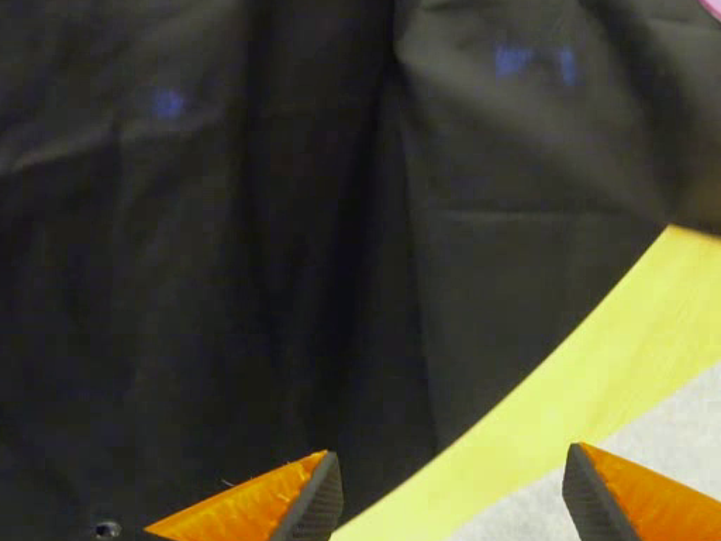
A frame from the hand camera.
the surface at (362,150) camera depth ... 23 in
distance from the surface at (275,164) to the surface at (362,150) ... 6 in
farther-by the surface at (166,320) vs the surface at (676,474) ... 8 in
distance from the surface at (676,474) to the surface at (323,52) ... 22 in
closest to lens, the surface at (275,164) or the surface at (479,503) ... The surface at (479,503)
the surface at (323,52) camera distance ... 18 in
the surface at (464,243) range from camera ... 27 in
